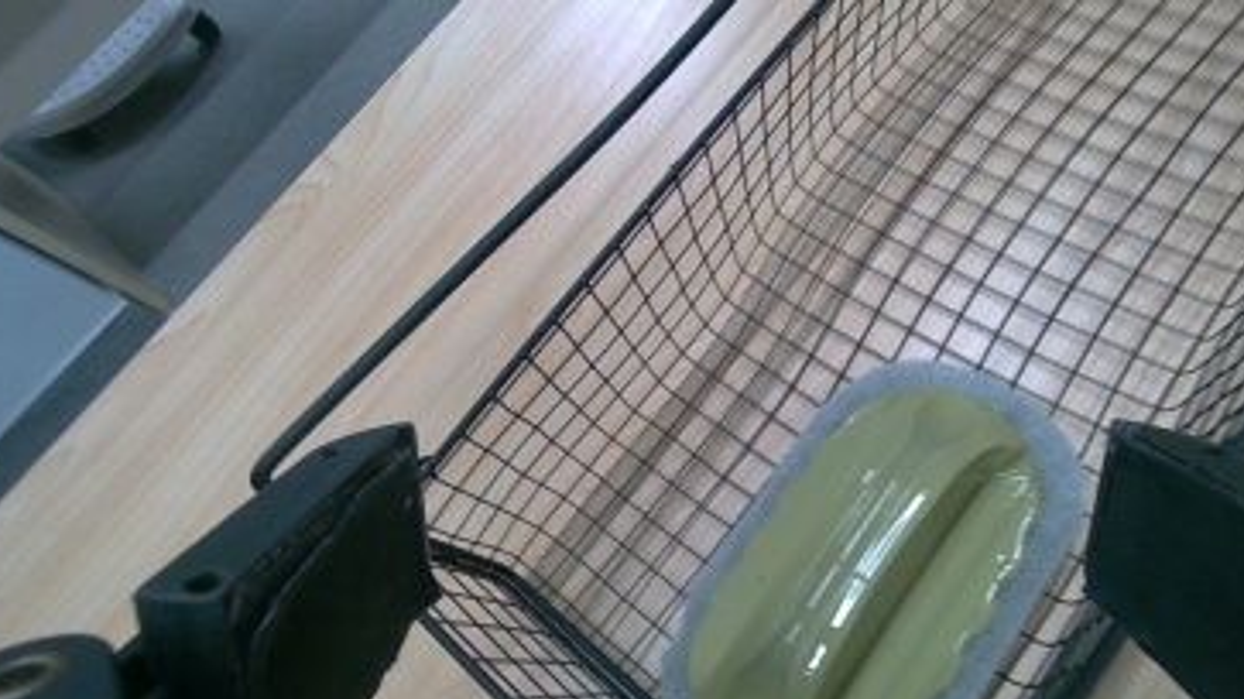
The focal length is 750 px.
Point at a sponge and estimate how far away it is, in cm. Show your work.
Pixel: (875, 577)
Edge pixels: (748, 512), (991, 674)
Size in pixels = √((991 - 748)² + (674 - 512)²) = 292 px
Real size ≈ 7.5 cm
Depth = focal length · real size / size in pixels = 750 · 7.5 / 292 = 19.3 cm
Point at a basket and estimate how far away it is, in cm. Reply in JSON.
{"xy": [1057, 197], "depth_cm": 25.1}
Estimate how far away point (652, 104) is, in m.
0.32
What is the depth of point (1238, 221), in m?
0.23
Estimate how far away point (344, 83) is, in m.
1.41
